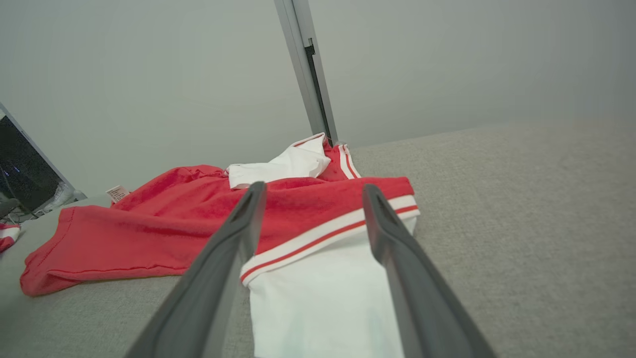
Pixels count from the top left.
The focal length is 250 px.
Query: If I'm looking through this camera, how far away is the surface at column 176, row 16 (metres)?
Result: 0.547 m from the camera.
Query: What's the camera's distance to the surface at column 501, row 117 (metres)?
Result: 0.568 m or so.
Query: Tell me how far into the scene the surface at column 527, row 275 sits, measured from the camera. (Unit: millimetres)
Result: The surface at column 527, row 275 sits about 151 mm away.
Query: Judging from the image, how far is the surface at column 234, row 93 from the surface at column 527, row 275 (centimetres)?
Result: Around 65.6 cm.
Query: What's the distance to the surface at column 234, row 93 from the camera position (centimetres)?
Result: 63.0 cm from the camera.
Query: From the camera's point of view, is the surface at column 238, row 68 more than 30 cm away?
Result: yes
